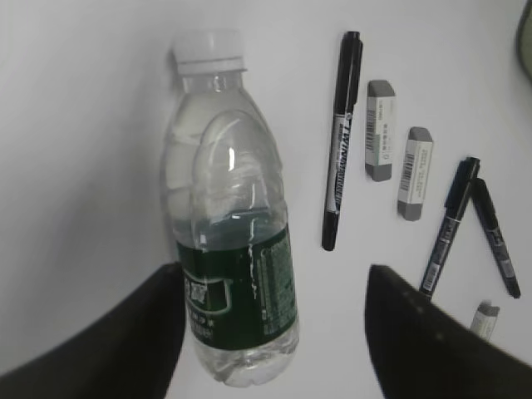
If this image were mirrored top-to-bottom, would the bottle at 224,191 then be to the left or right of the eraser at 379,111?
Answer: Left
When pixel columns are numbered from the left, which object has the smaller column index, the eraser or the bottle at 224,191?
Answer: The bottle
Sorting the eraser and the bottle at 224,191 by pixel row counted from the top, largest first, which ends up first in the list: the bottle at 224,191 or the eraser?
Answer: The bottle
